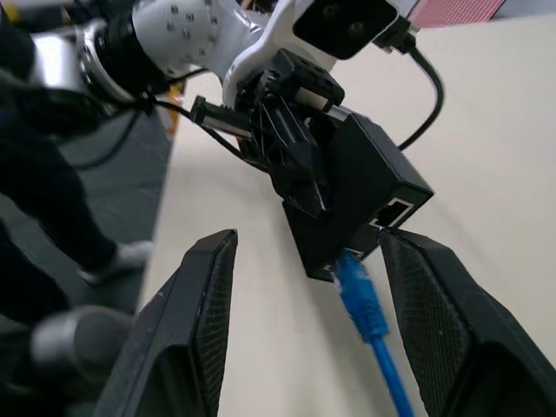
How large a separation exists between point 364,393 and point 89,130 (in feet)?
0.98

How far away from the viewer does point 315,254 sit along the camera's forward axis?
5.86 inches

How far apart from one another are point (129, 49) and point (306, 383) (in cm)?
26.1

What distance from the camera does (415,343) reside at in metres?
0.08

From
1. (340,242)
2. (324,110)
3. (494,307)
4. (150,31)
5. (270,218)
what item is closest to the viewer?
(494,307)

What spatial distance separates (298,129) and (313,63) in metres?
0.05

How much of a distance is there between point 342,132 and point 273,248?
6.07 inches

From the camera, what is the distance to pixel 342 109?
19.2cm

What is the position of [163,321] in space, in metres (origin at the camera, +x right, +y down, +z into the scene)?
(-0.020, 0.020, 0.061)

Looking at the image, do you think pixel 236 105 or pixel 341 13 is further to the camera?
pixel 236 105

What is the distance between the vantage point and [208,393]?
67 mm

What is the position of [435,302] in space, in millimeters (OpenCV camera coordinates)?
(32, 19, 68)

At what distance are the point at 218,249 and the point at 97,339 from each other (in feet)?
1.20

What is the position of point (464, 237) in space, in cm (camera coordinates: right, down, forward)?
(15.4, 2.4, 27.5)

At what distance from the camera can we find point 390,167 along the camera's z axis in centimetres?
11.8

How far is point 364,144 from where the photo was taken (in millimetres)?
131

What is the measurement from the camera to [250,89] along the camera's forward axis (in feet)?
0.66

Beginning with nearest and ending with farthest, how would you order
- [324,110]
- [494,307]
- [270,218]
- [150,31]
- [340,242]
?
[494,307], [340,242], [324,110], [150,31], [270,218]

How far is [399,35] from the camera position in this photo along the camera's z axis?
0.590 ft

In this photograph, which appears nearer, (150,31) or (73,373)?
(150,31)

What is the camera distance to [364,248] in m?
0.14

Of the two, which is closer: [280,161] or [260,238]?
[280,161]

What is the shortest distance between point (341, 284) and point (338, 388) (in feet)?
0.33
